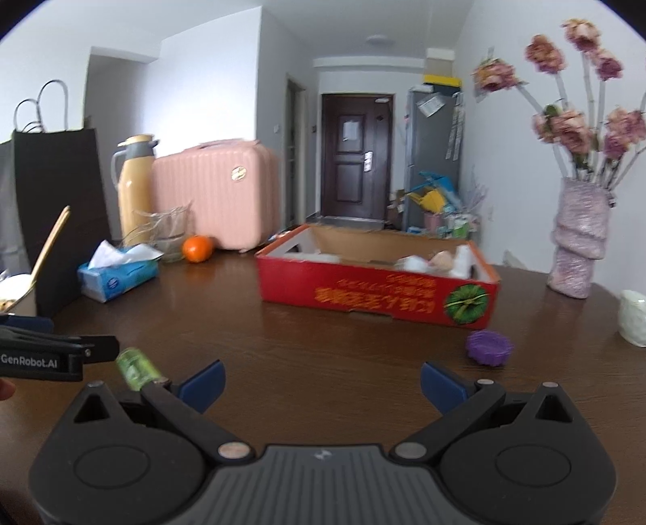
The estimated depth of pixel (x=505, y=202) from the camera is 1.41 m.
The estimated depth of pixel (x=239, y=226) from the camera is 0.61 m.
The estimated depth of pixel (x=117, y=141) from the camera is 2.86 m.
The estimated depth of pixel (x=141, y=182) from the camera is 0.63 m.
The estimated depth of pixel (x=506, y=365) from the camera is 0.29 m.
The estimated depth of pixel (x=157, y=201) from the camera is 0.62 m.
